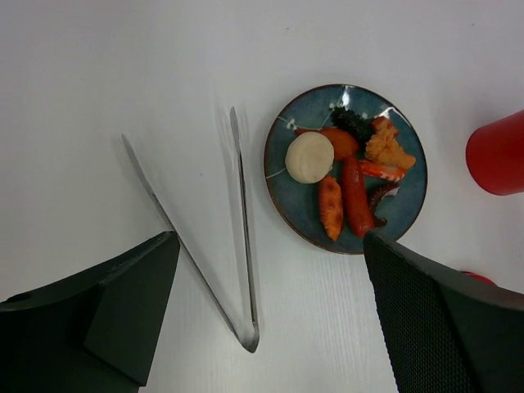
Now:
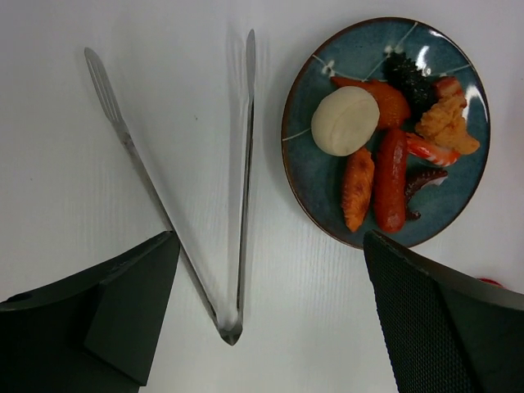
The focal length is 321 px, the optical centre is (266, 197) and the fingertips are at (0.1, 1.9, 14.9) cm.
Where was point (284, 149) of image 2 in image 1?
[269, 184]
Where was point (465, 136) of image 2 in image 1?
[403, 154]
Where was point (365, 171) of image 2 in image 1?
[333, 191]
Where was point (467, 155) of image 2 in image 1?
[410, 168]
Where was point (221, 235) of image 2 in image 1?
[231, 261]
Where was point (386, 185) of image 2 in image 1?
[352, 200]
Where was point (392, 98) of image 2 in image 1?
[342, 137]
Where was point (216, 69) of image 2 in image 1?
[211, 137]
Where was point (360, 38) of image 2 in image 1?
[309, 101]
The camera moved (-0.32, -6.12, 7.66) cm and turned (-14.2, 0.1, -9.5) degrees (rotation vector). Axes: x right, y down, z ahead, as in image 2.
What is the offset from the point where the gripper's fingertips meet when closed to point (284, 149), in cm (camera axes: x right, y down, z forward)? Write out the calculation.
In image 1: (269, 184)
Lens distortion: small
With the camera's turn undone = (269, 184) rotated by (14.2, -0.1, 9.5) degrees = (278, 103)
Disparity in y = 103 - 149 = -46 px
Pixels from centre = 103 - 197 = -94 px
Depth = (focal length × move down - pixels from centre × move ahead) / disparity = (321 × (-6.12) - (-94) × 7.66) / (-46) = (-1964.52 - (-720.04)) / (-46) = -1244.48 / (-46) = 27.1 cm
Right of the camera = (x - centre x) × depth / focal length = (284 - 266) × 27.1 / 321 = 1.5 cm
Down from the camera = (y - centre y) × depth / focal length = (149 - 197) × 27.1 / 321 = -4.1 cm
Offset = (right, down, depth) - fingertips = (1.5, -4.1, 27.1) - (0.1, 1.9, 14.9) = (1.4, -6.0, 12.2) cm
Is that point where the fingertips would close? no
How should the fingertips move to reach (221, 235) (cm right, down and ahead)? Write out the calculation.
In image 1: (231, 261)
Lens distortion: small
With the camera's turn undone = (231, 261) rotated by (14.2, -0.1, 9.5) degrees = (228, 174)
Disparity in y = 174 - 235 = -61 px
Pixels from centre = 174 - 197 = -23 px
Depth = (focal length × move down - pixels from centre × move ahead) / disparity = (321 × (-6.12) - (-23) × 7.66) / (-61) = (-1964.52 - (-176.18)) / (-61) = -1788.34 / (-61) = 29.3 cm
Right of the camera = (x - centre x) × depth / focal length = (221 - 266) × 29.3 / 321 = -4.1 cm
Down from the camera = (y - centre y) × depth / focal length = (235 - 197) × 29.3 / 321 = 3.5 cm
Offset = (right, down, depth) - fingertips = (-4.1, 3.5, 29.3) - (0.1, 1.9, 14.9) = (-4.2, 1.6, 14.4) cm
Is that point where the fingertips would close? no
